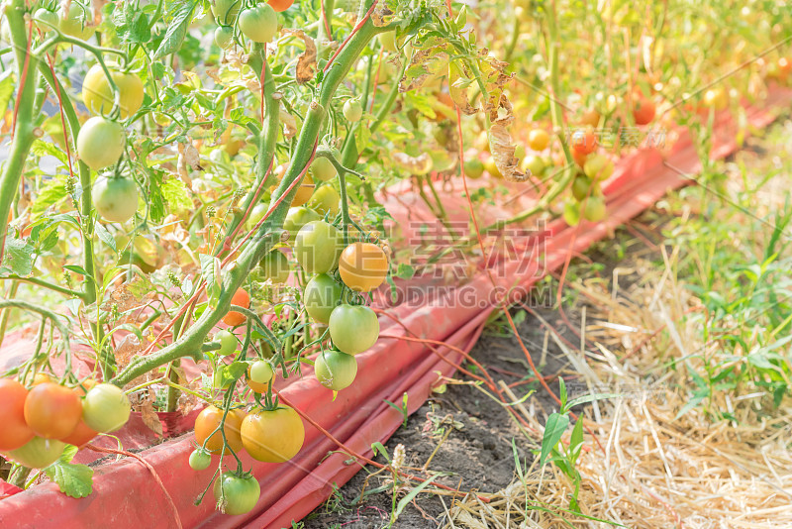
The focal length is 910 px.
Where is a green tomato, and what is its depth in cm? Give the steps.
Location: (38, 453)
Endpoints: (10, 458), (65, 447)
Apparent size = sqrt((65 - 10)**2 + (458 - 447)**2) = 56 px
Actual size ~ 6.0 cm
Depth = focal length * actual size / apparent size = 910 * 6.0 / 56 = 97.5 cm
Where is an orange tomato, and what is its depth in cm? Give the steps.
Location: (52, 410)
Endpoints: (26, 398), (77, 423)
Apparent size = sqrt((77 - 26)**2 + (423 - 398)**2) = 57 px
Actual size ~ 5.9 cm
Depth = focal length * actual size / apparent size = 910 * 5.9 / 57 = 94.2 cm
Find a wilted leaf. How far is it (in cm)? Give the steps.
Location: (500, 120)
Endpoints: (485, 51), (511, 181)
Apparent size = sqrt((511 - 485)**2 + (181 - 51)**2) = 133 px
Actual size ~ 18.2 cm
Depth = focal length * actual size / apparent size = 910 * 18.2 / 133 = 124.5 cm
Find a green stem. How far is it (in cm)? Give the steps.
Location: (271, 221)
Endpoints: (123, 384), (375, 28)
Apparent size = sqrt((375 - 123)**2 + (384 - 28)**2) = 436 px
Actual size ~ 54.1 cm
Depth = focal length * actual size / apparent size = 910 * 54.1 / 436 = 112.9 cm
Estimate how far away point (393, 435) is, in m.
1.526
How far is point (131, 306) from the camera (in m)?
1.260
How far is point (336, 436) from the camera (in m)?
1.449
